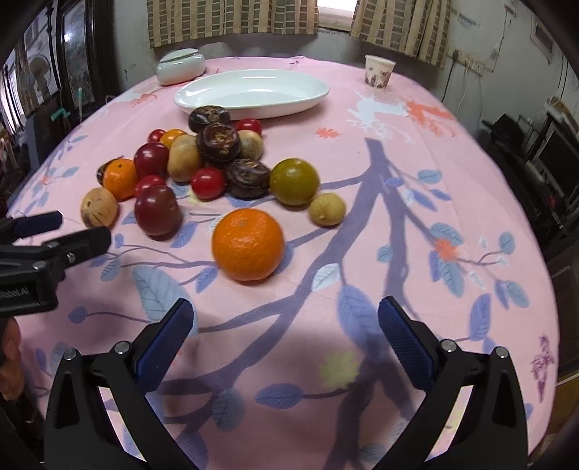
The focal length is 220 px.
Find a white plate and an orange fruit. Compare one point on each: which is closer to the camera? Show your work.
White plate: pixel (258, 93), depth ≈ 33.7 cm
Orange fruit: pixel (248, 243), depth ≈ 12.2 cm
Compare the depths: 12.2 < 33.7
Answer: orange fruit
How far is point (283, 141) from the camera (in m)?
0.247
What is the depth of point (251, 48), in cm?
84.3
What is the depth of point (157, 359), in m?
0.066
